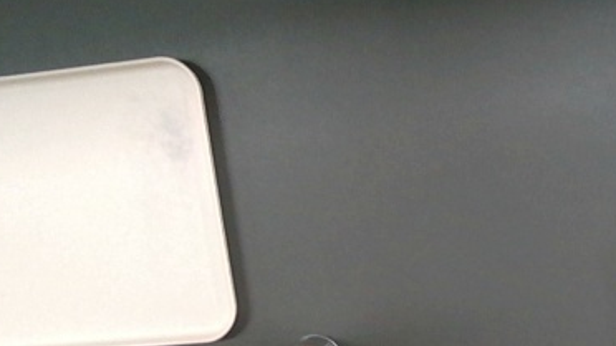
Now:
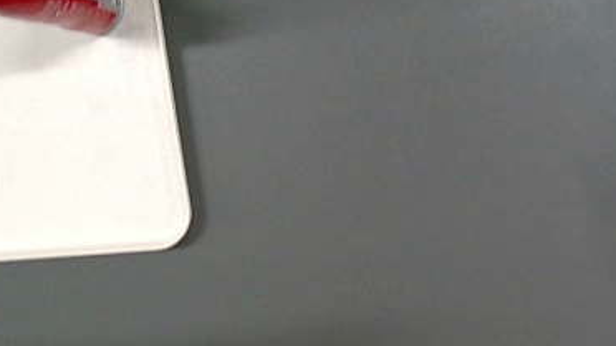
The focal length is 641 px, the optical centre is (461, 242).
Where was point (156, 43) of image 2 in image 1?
[204, 156]
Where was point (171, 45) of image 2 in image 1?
[218, 157]
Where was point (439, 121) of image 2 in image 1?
[464, 221]
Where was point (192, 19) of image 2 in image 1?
[237, 132]
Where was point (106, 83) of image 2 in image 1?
[160, 192]
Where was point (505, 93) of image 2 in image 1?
[526, 194]
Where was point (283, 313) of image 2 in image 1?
out of view
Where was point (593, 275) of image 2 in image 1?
out of view
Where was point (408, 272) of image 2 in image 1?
out of view
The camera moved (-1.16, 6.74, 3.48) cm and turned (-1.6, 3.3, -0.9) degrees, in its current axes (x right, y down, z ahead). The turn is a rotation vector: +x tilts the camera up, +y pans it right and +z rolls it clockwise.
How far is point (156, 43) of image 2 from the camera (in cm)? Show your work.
Same point in image 1: (204, 156)
Lens distortion: small
With the camera's turn undone = (204, 156) rotated by (1.6, -3.3, 0.9) degrees = (160, 131)
Parallax in y = 131 - 43 = 88 px
Pixels from centre = 131 - 242 = -111 px
Depth = (focal length * move down - pixels from centre * move ahead) / parallax = (641 * 6.74 - (-111) * 3.48) / 88 = (4320.34 - (-386.28)) / 88 = 4706.62 / 88 = 53.5 cm
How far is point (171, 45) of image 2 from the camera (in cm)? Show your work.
Same point in image 1: (218, 157)
Lens distortion: small
With the camera's turn undone = (218, 157) rotated by (1.6, -3.3, 0.9) degrees = (175, 132)
Parallax in y = 132 - 45 = 87 px
Pixels from centre = 132 - 242 = -110 px
Depth = (focal length * move down - pixels from centre * move ahead) / parallax = (641 * 6.74 - (-110) * 3.48) / 87 = (4320.34 - (-382.8)) / 87 = 4703.14 / 87 = 54.1 cm
